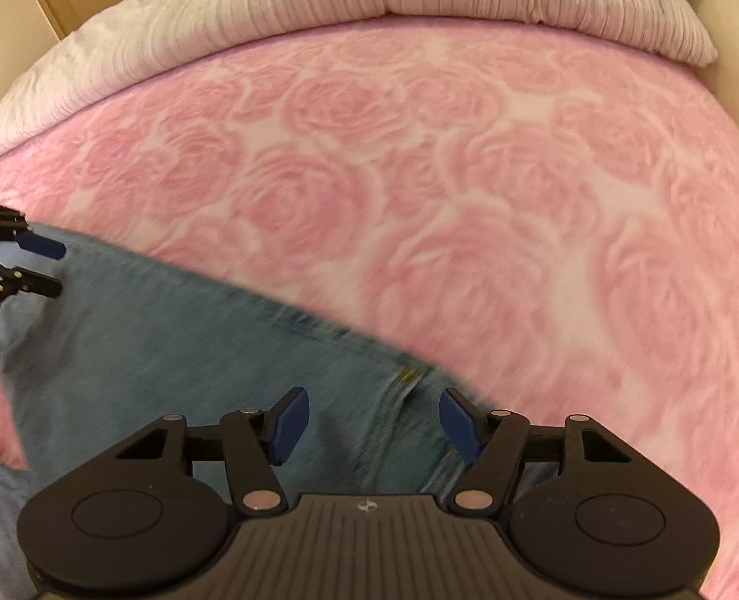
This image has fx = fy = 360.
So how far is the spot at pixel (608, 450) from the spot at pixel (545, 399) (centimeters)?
Roughly 11.2 centimeters in a straight line.
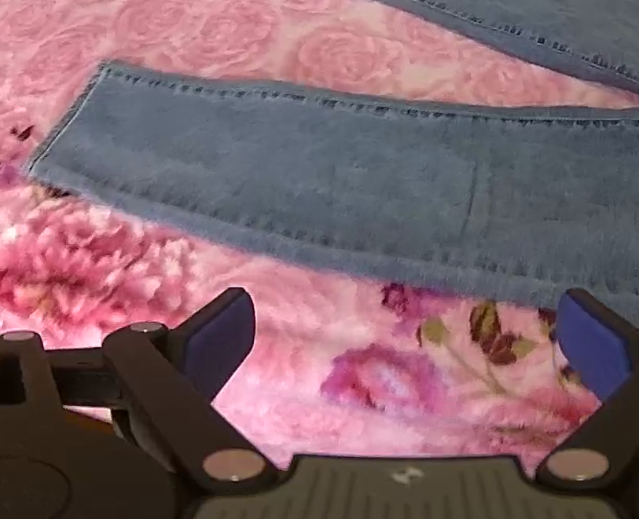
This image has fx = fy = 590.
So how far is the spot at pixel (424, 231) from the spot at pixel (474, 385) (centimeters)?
Roughly 13.6 centimeters in a straight line.
